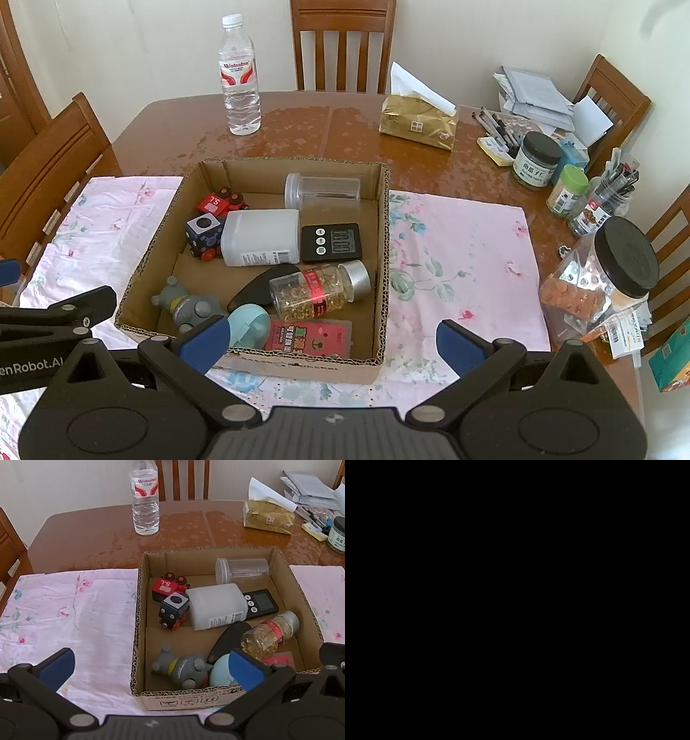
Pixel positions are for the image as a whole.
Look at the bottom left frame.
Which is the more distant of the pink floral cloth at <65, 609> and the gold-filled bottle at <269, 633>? The pink floral cloth is further.
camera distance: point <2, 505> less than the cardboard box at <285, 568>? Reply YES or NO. NO
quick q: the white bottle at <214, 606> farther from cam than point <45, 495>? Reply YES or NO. NO
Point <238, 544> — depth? Point <238, 544> sits about 52.7 cm away.
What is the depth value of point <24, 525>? Looks like 132.0 cm.
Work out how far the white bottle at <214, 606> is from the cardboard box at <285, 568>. 15.5 cm or so.
